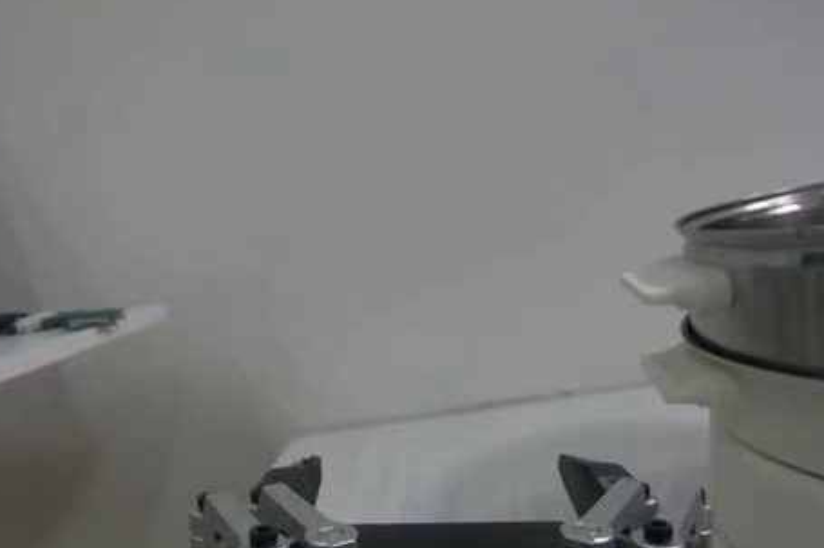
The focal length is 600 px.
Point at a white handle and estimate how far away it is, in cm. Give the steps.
Pixel: (681, 283)
Edges: (623, 283), (728, 283)
Size in pixels = 728 - 623 = 105 px
Actual size ~ 5.9 cm
Distance from the camera = focal length * actual size / size in pixels = 600 * 5.9 / 105 = 33.7 cm
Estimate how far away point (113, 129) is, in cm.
72.4
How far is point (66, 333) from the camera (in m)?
0.548
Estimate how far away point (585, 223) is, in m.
0.696
